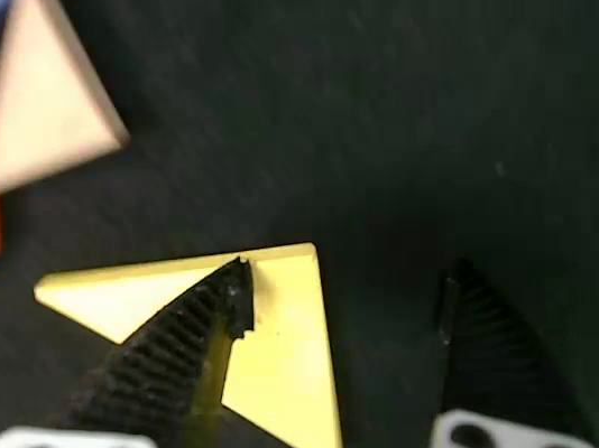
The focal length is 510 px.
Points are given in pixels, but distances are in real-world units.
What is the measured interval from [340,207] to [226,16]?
5.1cm

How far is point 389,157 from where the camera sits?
11.9 cm

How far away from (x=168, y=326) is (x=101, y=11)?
0.066 m

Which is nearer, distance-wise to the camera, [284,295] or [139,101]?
[139,101]

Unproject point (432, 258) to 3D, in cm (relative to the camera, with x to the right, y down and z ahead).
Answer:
(3.4, 0.9, 13.2)

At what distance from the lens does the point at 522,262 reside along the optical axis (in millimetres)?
133

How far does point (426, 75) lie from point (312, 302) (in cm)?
6.2

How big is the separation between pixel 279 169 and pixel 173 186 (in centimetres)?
2.6

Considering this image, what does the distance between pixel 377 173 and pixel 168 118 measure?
50 mm

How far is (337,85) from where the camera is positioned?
11.2 cm

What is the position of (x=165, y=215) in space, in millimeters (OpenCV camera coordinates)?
(-33, -2, 124)

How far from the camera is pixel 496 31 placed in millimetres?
108

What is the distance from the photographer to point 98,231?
0.126 metres

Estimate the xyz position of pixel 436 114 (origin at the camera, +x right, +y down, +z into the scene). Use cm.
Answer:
(3.1, -2.5, 11.5)

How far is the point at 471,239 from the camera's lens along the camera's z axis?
0.425 feet

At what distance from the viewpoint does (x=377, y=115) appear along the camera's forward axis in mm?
115

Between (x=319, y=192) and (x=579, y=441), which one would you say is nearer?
(x=579, y=441)

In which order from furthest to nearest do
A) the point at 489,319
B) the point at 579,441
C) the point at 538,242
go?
the point at 538,242
the point at 489,319
the point at 579,441

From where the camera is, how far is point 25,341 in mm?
140

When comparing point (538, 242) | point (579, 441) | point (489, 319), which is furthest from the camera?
point (538, 242)

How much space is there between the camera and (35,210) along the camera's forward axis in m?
0.123

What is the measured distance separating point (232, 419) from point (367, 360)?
1.76 inches

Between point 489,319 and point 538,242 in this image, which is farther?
point 538,242
